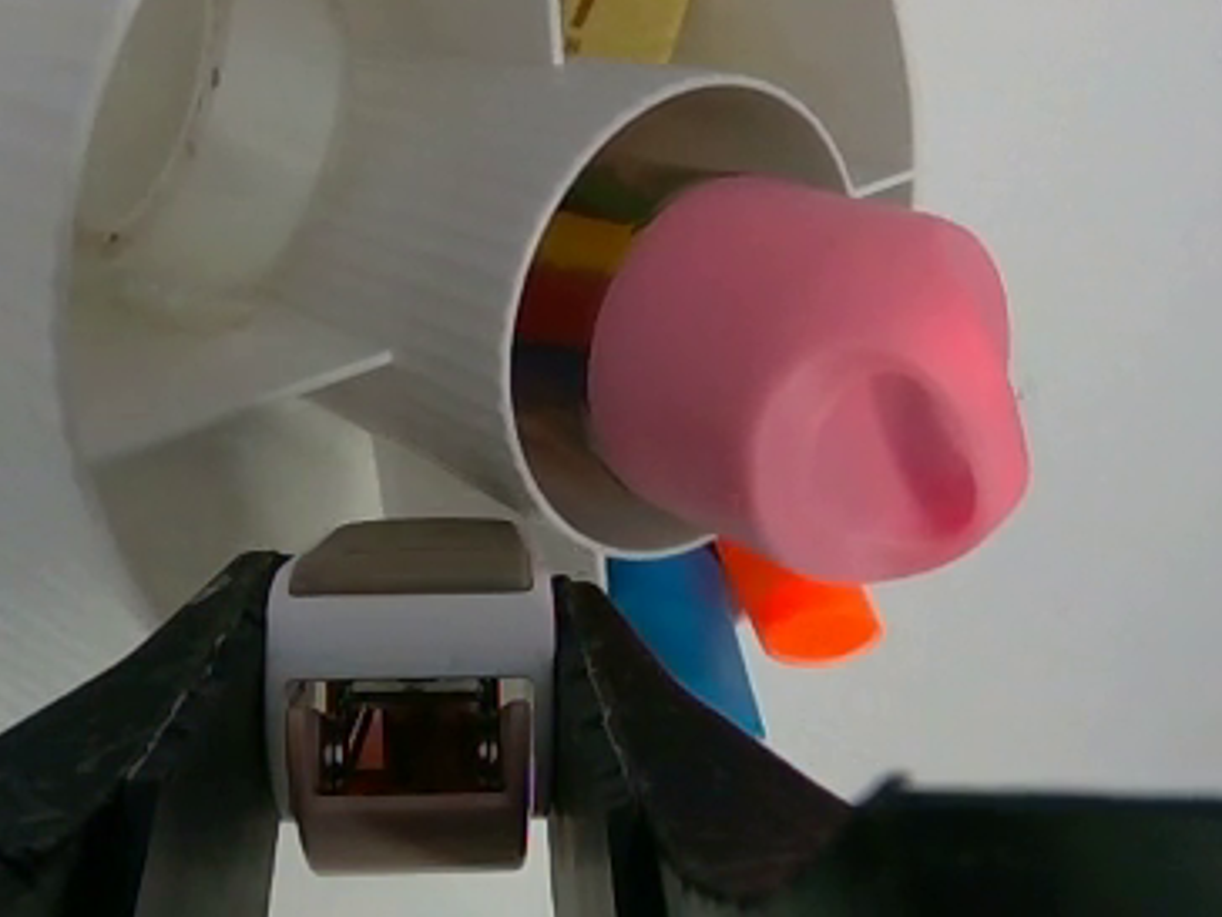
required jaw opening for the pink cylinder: 4.6 centimetres
